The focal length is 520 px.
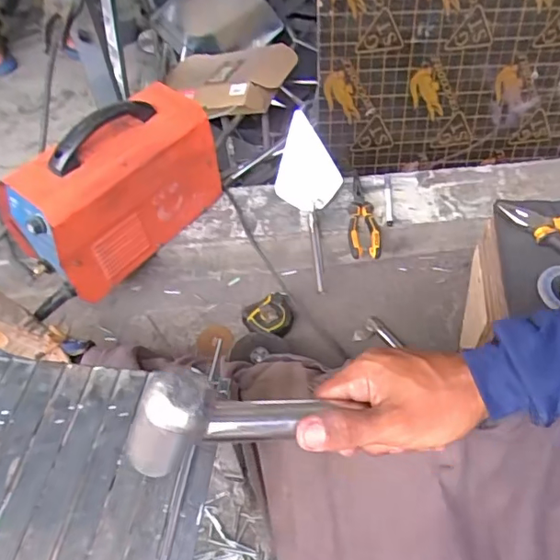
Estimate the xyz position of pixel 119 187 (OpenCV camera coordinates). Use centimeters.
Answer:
(-23.7, -13.7, 78.8)

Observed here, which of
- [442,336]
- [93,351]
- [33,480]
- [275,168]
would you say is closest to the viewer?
[33,480]

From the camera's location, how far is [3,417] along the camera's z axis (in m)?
0.457

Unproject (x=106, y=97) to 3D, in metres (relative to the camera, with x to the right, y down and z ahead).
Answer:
(-0.364, -0.385, 1.120)

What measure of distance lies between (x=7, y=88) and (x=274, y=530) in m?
1.955

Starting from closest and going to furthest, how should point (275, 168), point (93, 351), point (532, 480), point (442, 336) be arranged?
point (532, 480)
point (93, 351)
point (442, 336)
point (275, 168)

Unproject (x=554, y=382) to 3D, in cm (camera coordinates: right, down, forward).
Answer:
(17.1, 6.4, 31.9)

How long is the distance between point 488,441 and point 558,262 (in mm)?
320

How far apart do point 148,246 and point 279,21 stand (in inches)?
38.20

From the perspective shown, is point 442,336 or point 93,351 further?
point 442,336

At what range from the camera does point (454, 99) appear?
103.6 centimetres

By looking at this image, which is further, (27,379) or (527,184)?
(527,184)

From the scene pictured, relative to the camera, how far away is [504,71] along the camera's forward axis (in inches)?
39.35

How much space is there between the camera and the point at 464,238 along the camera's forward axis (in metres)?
0.997

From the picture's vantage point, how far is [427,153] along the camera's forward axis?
3.635ft

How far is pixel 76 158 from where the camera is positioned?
780 millimetres

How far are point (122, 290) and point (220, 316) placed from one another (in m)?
0.198

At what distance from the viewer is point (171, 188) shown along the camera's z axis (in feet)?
2.891

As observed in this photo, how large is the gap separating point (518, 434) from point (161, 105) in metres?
0.714

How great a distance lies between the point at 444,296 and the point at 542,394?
2.154 feet

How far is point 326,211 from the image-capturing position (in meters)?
0.999

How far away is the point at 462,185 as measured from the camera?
102.1 centimetres
